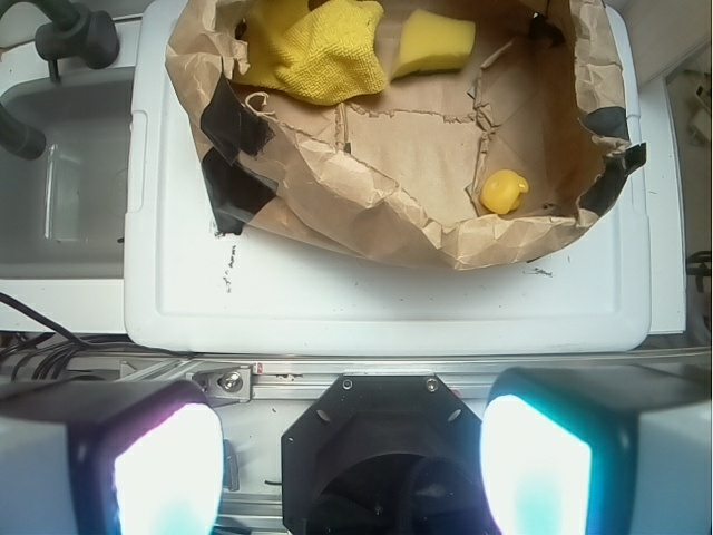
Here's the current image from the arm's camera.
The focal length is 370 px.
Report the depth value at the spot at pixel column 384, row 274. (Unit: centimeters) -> 28.1
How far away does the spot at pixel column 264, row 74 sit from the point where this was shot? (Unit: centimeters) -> 26.4
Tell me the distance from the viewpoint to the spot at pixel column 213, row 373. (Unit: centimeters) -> 28.5
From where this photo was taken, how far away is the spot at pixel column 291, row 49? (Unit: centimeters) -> 25.3
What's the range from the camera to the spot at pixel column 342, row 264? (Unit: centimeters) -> 28.2
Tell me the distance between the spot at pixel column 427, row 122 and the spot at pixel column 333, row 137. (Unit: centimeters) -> 7.3
